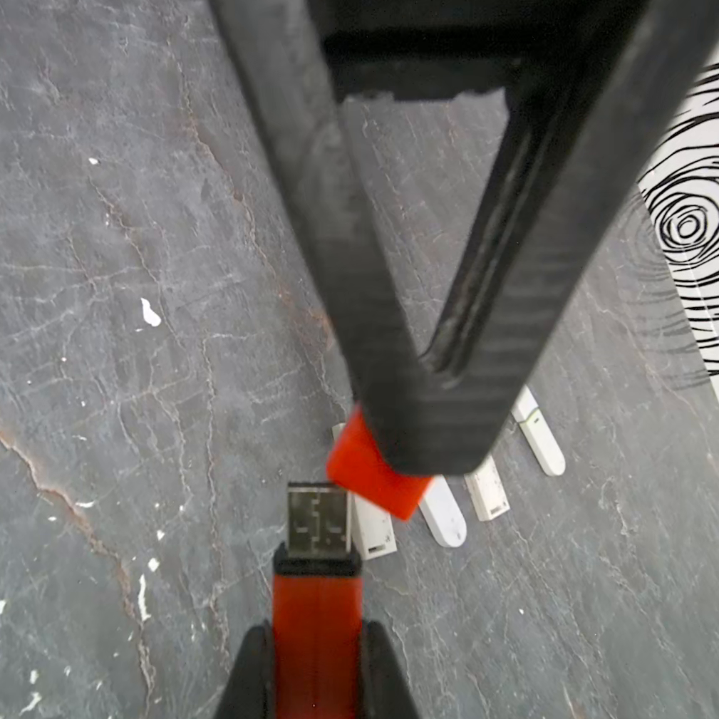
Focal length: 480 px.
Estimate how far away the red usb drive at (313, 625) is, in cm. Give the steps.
True span ~ 1.6 cm
Endpoints: (272, 625), (360, 625)
Span in pixels = 360 - 272 = 88 px
Depth = focal length * true span / span in pixels = 480 * 1.6 / 88 = 8.7 cm
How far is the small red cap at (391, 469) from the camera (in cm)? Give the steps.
True span ~ 1.7 cm
Endpoints: (338, 440), (426, 488)
Span in pixels = sqrt((426 - 338)**2 + (488 - 440)**2) = 100 px
Depth = focal length * true span / span in pixels = 480 * 1.7 / 100 = 8.2 cm
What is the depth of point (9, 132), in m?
0.184
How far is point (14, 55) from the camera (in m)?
0.193
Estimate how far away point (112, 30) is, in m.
0.221
